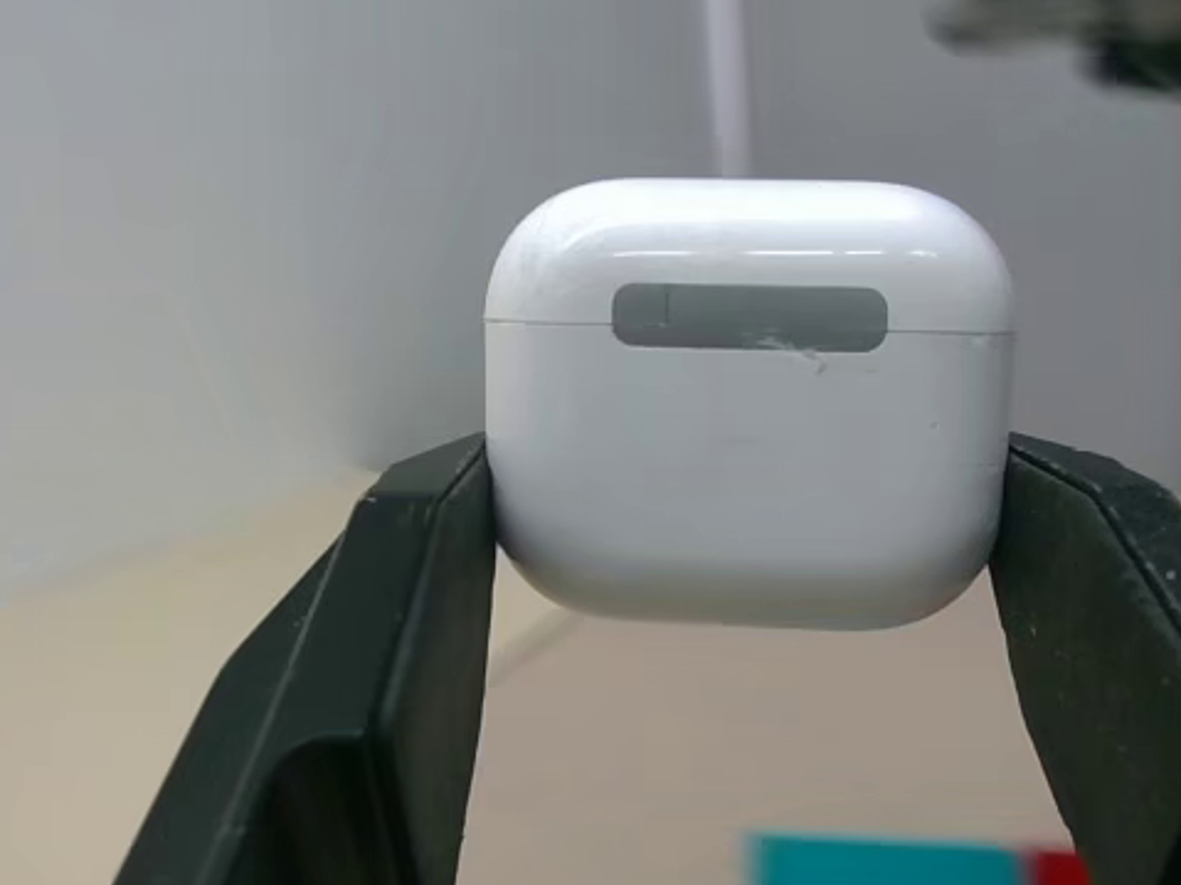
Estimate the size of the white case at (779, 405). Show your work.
Physical size ≈ 4.8 cm
Endpoints: (486, 405), (1009, 405)
Size in the image = 1009 - 486 = 523 px
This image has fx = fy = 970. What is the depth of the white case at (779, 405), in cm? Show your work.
Distance = focal length * physical size / size in the image = 970 * 4.8 / 523 = 8.9 cm
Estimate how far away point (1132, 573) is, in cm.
6.9
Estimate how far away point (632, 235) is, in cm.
8.7
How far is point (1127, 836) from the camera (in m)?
0.067
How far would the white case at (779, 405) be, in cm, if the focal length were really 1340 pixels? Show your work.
Distance = focal length * physical size / size in the image = 1340 * 4.8 / 523 = 12.3 cm
